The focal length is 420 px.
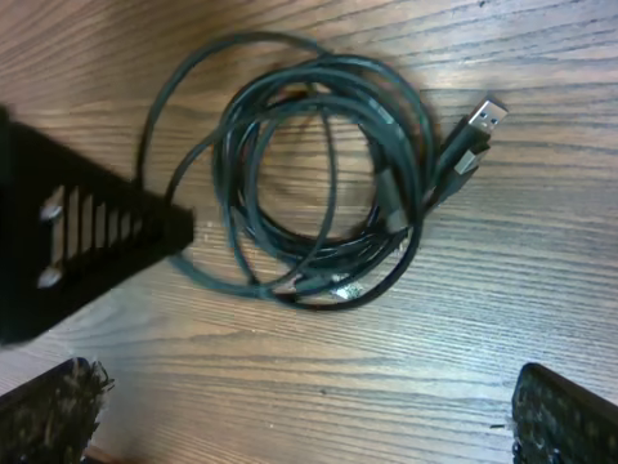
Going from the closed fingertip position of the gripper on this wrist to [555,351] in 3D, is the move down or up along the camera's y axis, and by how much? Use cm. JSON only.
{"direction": "down", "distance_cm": 2.6}

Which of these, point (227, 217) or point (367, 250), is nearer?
point (367, 250)

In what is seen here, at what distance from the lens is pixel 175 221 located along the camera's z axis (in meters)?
0.174

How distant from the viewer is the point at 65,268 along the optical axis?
0.437 ft

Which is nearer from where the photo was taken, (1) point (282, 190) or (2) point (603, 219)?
(2) point (603, 219)

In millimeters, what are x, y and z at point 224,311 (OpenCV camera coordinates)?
(-61, 57, 302)

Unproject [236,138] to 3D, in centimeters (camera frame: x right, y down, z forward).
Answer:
(-4.1, -5.3, 23.7)

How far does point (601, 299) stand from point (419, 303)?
0.284 ft

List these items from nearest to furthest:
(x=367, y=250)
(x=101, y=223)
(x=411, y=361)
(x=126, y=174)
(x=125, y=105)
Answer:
(x=101, y=223) → (x=367, y=250) → (x=411, y=361) → (x=125, y=105) → (x=126, y=174)

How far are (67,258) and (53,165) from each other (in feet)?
0.096

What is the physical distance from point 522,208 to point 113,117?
0.262 metres

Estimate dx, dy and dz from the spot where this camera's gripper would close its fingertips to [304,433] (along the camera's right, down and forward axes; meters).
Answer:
(-0.004, 0.114, 0.213)

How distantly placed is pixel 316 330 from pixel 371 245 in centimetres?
7.8

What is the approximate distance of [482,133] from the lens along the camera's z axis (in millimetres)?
190

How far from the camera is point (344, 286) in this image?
0.247 metres

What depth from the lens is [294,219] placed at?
0.252 meters

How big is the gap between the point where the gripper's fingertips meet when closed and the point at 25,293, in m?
0.090

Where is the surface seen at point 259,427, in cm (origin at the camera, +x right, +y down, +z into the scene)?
(-3.9, 15.3, 32.7)

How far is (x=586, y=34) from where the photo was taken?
0.541 feet

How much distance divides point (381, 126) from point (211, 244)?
0.480ft

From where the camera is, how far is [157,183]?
29.0 centimetres

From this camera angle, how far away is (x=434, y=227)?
8.54 inches

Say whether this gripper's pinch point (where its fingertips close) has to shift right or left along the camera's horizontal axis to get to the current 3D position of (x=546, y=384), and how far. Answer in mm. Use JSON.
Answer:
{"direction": "right", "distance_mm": 47}

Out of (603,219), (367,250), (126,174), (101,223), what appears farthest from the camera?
(126,174)

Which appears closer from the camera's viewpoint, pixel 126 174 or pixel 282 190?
pixel 282 190

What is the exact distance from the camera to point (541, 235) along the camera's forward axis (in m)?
0.196

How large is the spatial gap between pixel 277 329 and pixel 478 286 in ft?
0.444
